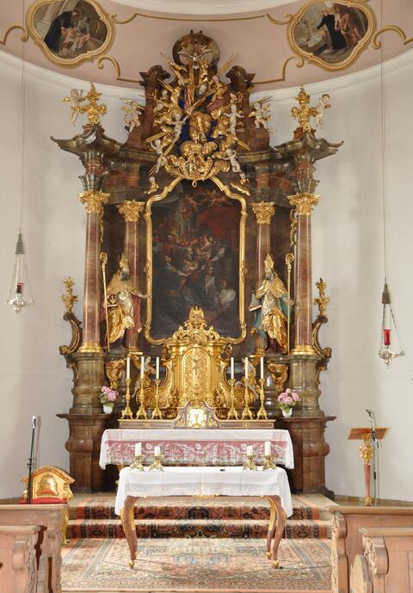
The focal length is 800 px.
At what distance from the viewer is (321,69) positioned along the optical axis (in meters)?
13.9

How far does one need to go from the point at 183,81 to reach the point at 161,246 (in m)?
2.93

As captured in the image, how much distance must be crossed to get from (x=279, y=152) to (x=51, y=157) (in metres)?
3.88

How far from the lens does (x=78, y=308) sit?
44.2 feet

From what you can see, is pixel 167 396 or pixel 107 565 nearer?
pixel 107 565

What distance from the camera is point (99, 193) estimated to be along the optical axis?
13.2 metres

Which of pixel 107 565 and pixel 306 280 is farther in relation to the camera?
pixel 306 280

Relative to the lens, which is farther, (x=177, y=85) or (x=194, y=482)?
(x=177, y=85)

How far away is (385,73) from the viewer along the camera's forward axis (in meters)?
13.5

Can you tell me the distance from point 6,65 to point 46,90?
85 centimetres

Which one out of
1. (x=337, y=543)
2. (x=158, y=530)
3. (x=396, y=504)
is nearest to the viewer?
(x=337, y=543)

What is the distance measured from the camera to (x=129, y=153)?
1355cm

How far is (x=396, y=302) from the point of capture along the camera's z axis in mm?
12898

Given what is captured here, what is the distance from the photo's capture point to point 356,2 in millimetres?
12844

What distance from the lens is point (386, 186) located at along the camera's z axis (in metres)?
13.3

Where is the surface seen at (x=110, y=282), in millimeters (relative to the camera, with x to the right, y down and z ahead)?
(-1589, -228, 13250)

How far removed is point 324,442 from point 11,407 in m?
4.95

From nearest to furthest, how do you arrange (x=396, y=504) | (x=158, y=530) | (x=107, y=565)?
(x=107, y=565) → (x=158, y=530) → (x=396, y=504)

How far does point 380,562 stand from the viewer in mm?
5137

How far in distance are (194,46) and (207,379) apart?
569cm

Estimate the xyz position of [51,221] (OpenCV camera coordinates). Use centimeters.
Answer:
(-262, -126, 1348)

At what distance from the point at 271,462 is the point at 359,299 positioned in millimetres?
5286

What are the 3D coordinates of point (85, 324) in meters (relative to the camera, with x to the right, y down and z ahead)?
(-1.94, 0.44, 12.86)
